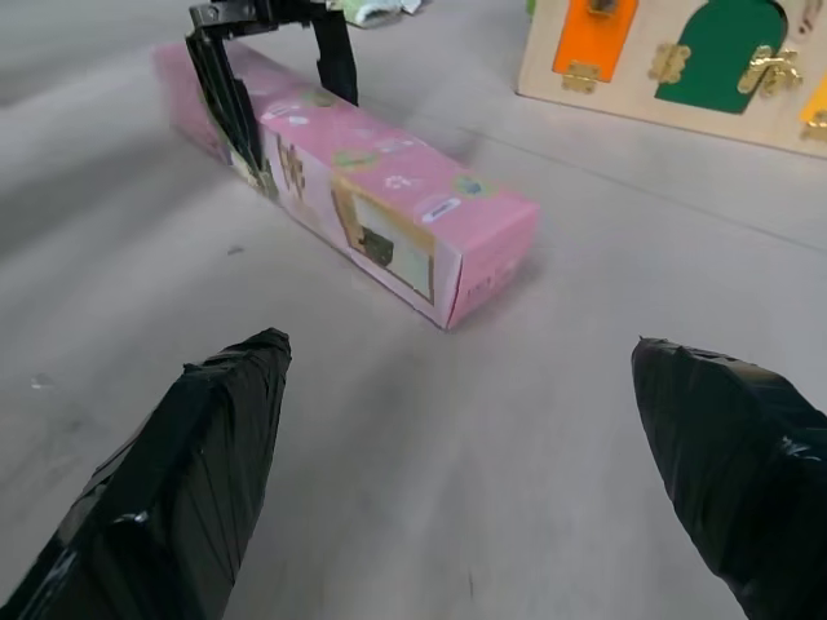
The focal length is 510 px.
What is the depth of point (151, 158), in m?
0.31
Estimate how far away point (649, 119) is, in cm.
40.9
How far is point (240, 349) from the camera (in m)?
0.09
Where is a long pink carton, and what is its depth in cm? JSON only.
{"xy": [432, 229], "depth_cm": 20.7}
